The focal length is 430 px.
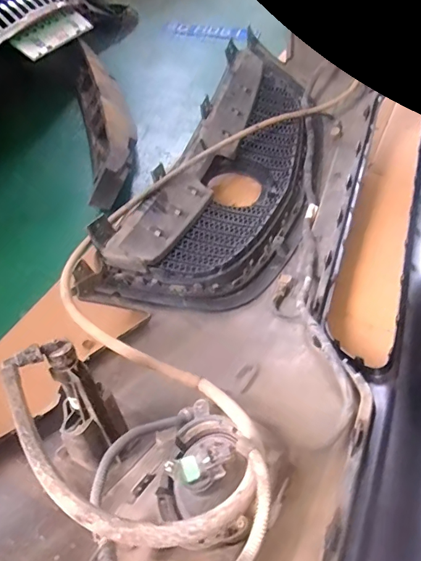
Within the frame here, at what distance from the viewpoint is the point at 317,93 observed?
122.0 cm

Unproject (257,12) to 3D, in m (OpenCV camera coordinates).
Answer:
(0.217, -1.249, 2.013)

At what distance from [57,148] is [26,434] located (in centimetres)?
102.5

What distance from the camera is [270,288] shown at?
34.16 inches

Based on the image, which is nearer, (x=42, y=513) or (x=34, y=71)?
(x=42, y=513)

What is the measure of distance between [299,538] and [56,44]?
1.441m

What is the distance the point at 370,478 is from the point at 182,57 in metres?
1.604

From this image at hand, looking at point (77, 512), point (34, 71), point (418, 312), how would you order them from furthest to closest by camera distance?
point (34, 71) → point (418, 312) → point (77, 512)

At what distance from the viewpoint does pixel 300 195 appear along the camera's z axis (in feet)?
3.413

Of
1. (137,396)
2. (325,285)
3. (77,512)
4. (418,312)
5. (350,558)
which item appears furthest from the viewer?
(325,285)

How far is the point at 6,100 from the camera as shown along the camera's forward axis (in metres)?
1.143

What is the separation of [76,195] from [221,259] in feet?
1.633

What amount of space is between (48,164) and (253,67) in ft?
2.017

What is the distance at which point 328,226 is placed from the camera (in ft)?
3.122

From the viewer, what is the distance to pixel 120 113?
1.169 meters

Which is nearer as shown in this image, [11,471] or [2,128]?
[11,471]

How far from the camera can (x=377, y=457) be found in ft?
1.705

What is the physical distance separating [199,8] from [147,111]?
94.0 cm

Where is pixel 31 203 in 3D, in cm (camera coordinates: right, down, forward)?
(-44.1, -19.0, 106.6)

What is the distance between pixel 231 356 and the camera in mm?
713

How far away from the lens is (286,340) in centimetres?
75.1

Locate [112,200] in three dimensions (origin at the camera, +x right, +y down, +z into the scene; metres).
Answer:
(-0.226, -0.186, 0.997)

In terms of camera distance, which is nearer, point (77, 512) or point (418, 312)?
point (77, 512)
